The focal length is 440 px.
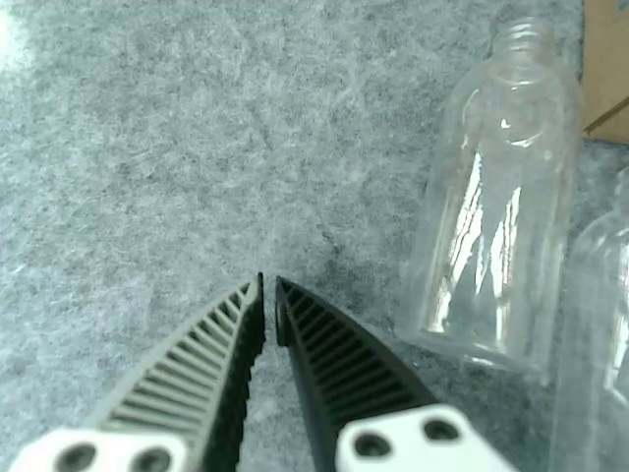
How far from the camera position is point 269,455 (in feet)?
0.467

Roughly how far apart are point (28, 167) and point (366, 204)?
12.2 centimetres

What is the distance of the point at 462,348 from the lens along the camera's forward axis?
5.52 inches

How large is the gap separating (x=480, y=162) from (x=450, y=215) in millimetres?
22

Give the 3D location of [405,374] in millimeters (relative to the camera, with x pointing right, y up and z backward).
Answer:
(19, -28, -94)

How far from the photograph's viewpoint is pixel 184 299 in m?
0.150

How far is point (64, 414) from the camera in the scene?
0.143 metres

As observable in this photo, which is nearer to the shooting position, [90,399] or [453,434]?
[453,434]

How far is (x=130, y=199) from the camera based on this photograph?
0.157 m

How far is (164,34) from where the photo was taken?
17.0 centimetres

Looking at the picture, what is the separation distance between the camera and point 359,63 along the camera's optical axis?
0.548ft

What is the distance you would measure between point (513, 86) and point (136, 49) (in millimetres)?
140

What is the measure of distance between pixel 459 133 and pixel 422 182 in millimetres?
22

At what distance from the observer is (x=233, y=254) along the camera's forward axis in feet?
0.502

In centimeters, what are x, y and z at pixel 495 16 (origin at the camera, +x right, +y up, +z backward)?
(6.9, 8.6, -17.1)

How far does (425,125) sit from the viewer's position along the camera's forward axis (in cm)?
16.2

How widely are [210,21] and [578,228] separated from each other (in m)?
0.154

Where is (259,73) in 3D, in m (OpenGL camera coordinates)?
(-0.020, 0.063, -0.166)

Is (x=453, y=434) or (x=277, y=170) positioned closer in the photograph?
(x=453, y=434)

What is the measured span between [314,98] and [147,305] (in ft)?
0.309

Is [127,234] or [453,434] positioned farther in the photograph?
[127,234]
